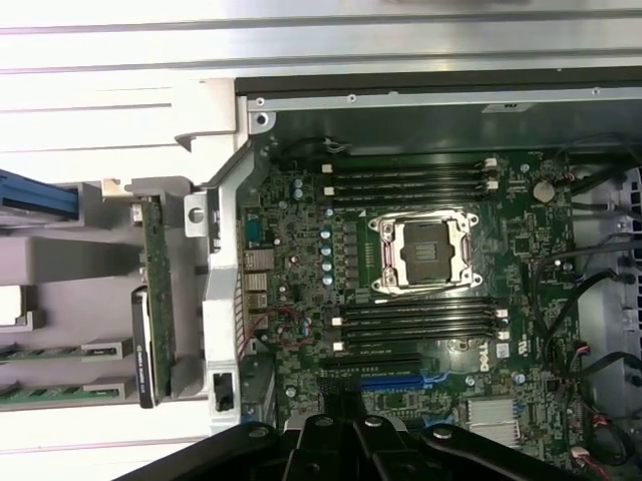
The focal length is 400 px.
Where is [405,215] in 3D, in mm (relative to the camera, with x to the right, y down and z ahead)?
(78, -27, 362)

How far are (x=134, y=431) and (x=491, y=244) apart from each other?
378 millimetres

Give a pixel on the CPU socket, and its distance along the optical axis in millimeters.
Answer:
[421,252], 361 millimeters

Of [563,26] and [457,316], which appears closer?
[457,316]

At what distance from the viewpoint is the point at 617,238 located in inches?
14.88

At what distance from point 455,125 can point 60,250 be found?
28.8 cm

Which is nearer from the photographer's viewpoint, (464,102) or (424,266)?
(464,102)

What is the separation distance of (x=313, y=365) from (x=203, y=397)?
0.112 metres

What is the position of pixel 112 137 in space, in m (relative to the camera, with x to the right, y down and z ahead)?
(-0.201, -0.104, 0.380)

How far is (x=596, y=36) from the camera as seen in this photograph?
1.290 ft

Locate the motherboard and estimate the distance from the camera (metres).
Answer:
[300, 262], 0.361 metres

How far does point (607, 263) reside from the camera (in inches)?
14.71

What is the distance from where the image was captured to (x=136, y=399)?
0.366 metres

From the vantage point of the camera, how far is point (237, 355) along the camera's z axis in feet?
0.692

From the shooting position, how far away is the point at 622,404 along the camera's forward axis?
0.378 m

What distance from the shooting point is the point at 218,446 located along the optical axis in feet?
0.304

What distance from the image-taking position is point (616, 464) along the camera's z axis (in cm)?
35.7

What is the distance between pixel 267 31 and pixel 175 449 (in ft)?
1.357

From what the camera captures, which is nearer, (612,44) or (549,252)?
(549,252)
